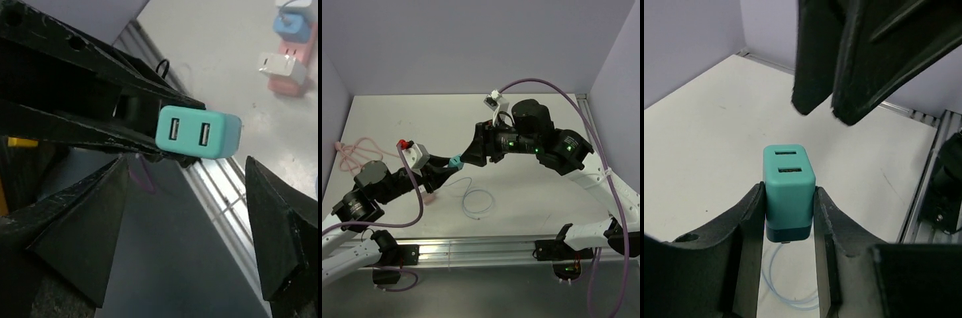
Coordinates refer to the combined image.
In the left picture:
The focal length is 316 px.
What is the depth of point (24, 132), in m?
0.175
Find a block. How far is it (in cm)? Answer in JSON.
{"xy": [198, 132], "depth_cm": 17.1}
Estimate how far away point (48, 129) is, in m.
0.178
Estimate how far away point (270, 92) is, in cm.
52.7
